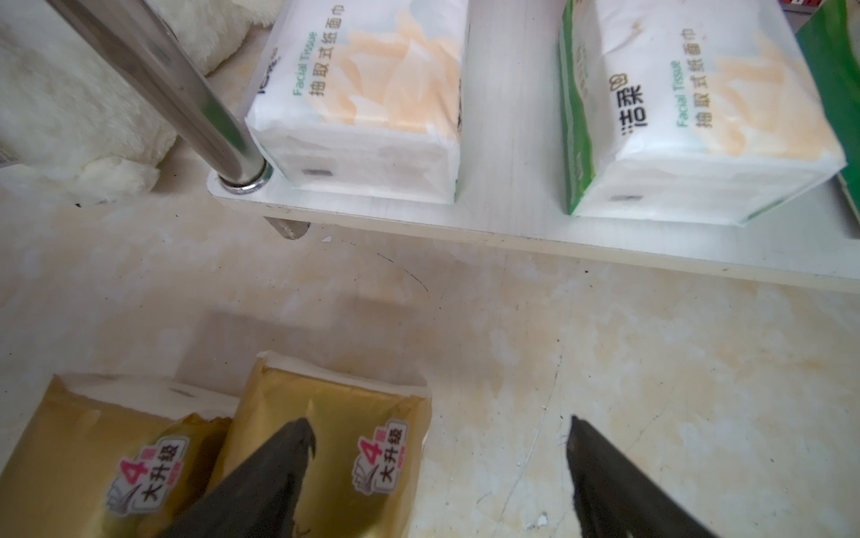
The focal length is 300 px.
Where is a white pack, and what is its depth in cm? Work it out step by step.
Location: (354, 118)
Endpoints: (258, 91), (459, 101)
Apparent span = √((459 − 258)² + (101 − 91)²) = 201 px
Actual span ≈ 8.1 cm
Depth = focal length × actual span / apparent span = 300 × 8.1 / 201 = 12.1 cm
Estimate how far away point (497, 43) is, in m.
0.211
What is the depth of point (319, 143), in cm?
13.1
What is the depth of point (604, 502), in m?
0.073
